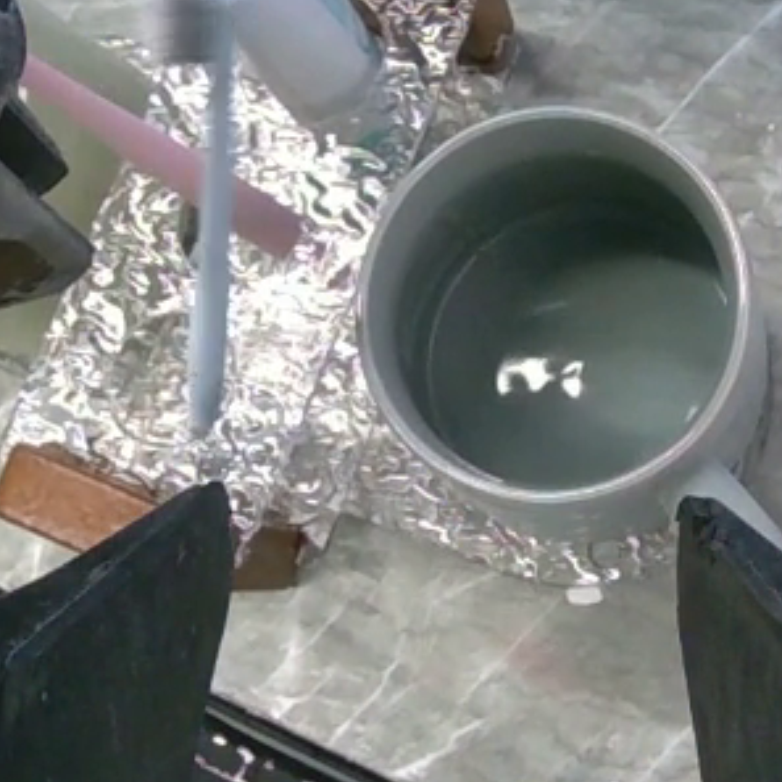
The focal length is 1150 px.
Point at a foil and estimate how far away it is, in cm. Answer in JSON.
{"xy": [130, 438], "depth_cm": 29.2}
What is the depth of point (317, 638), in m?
0.343
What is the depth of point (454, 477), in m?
0.252
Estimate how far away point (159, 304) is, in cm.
29.8
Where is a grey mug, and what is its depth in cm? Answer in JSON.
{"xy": [564, 346], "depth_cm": 34.2}
